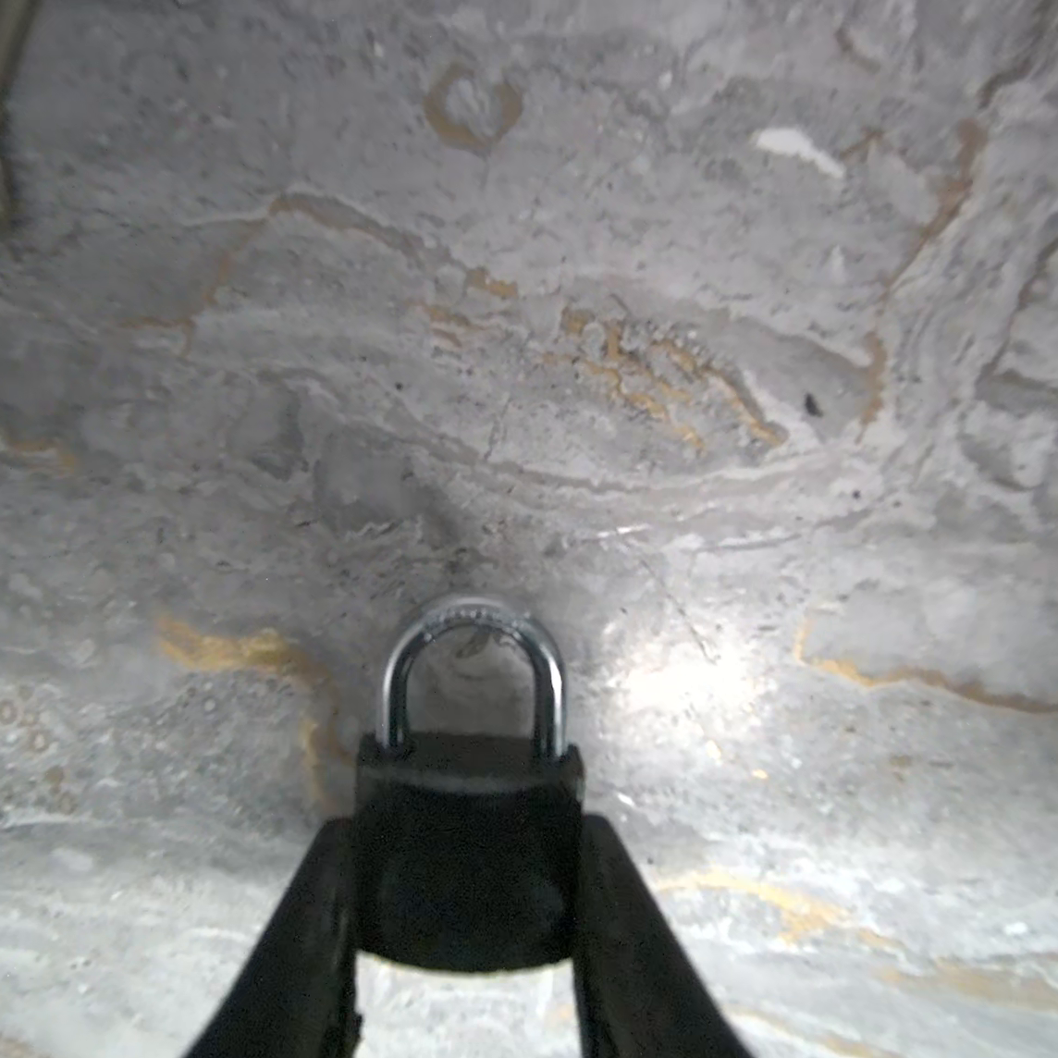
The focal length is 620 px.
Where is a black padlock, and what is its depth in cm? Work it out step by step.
Position in the image: (425, 903)
Opposite edges: (357, 779), (581, 790)
Apparent size = √((581 - 357)² + (790 - 779)²) = 224 px
Physical size ≈ 3.2 cm
Depth = focal length × physical size / apparent size = 620 × 3.2 / 224 = 8.9 cm
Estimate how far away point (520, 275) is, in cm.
9.9
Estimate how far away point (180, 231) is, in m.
0.097
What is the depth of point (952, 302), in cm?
10.0
